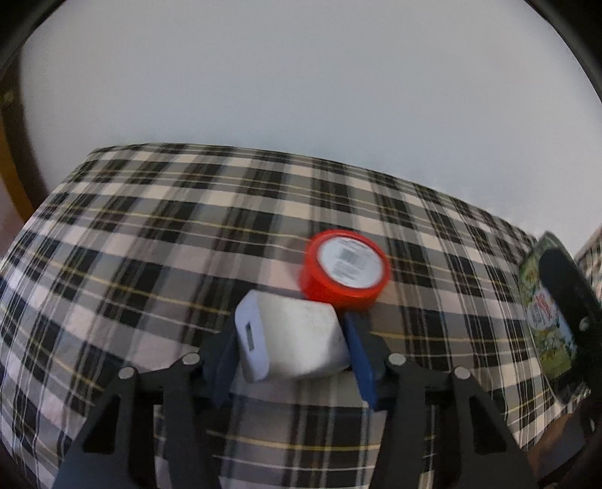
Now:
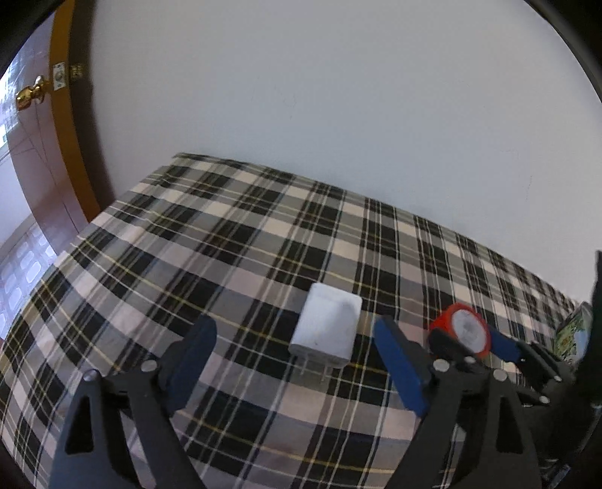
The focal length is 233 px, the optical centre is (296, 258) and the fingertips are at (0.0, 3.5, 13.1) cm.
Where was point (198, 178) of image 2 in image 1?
[137, 168]
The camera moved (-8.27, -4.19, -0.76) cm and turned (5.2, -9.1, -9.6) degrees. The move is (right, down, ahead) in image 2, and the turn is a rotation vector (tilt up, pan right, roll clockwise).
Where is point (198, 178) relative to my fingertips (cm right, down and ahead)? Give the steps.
Match in image 1: (137, 168)
Lens distortion: too large to triangulate
Depth ≈ 26.1 cm
Right of the camera ≈ -12.3 cm
Down from the camera ≈ -10.0 cm
Offset = (right, down, depth) - fingertips = (-12.3, -10.0, 26.1) - (0.0, 3.5, 13.1) = (-12.3, -13.5, 13.0) cm
If I closed now, would that point be between the fingertips? no
